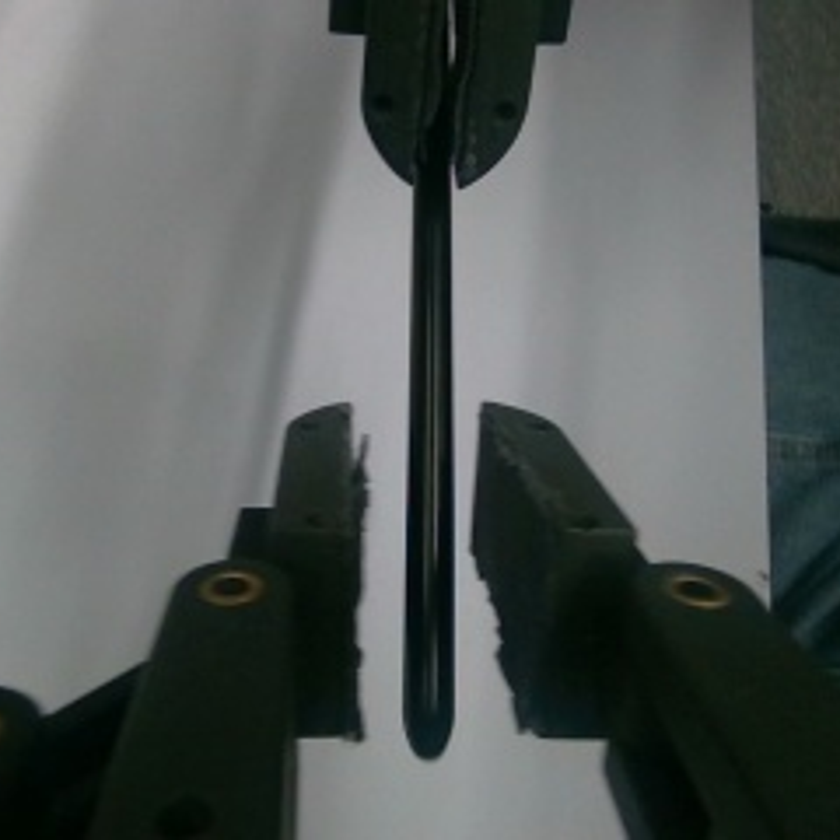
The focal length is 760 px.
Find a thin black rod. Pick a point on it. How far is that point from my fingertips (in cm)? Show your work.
Where the fingertips would meet: at (415, 471), depth: about 11.4 cm
Thin black rod: at (428, 428), depth: about 9.8 cm
Forward = object depth - fingertip depth = 9.8 - 11.4 = -1.6 cm
Right of the fingertips: about 0.0 cm
Down from the fingertips: about -0.6 cm
Total distance = sqrt(forward^2 + right^2 + down^2) = sqrt((-1.6)^2 + 0.0^2 + (-0.6)^2) = 1.7 cm
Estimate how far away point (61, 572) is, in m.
0.193
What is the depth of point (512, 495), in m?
0.092
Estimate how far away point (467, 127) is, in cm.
10.3
